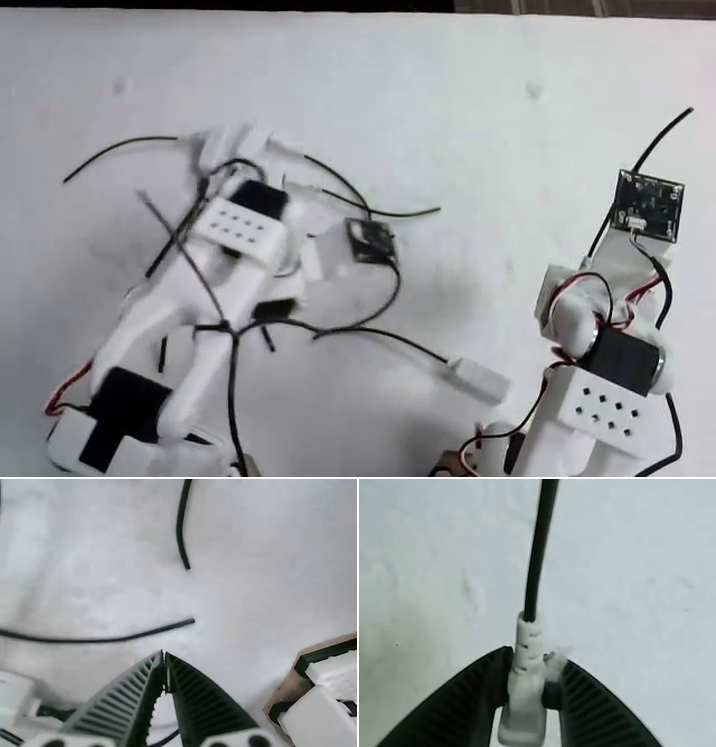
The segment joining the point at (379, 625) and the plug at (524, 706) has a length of 14 centimeters.
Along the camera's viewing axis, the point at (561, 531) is 24 centimeters out.
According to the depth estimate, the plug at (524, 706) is 13 centimeters from the camera.
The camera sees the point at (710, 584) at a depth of 24 centimeters.
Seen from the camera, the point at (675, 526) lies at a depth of 24 centimeters.
